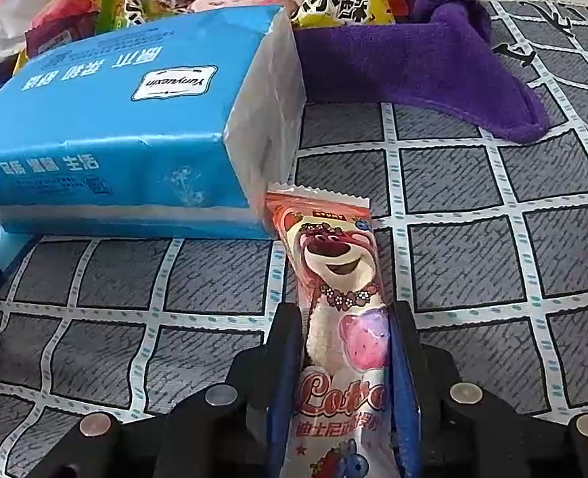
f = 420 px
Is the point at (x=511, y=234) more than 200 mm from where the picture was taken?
No

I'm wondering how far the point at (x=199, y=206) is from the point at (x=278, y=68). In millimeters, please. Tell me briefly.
Estimated: 58 mm.

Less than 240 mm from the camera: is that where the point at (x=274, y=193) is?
Yes

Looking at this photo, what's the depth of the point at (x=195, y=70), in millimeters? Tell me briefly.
I'd estimate 123 mm.

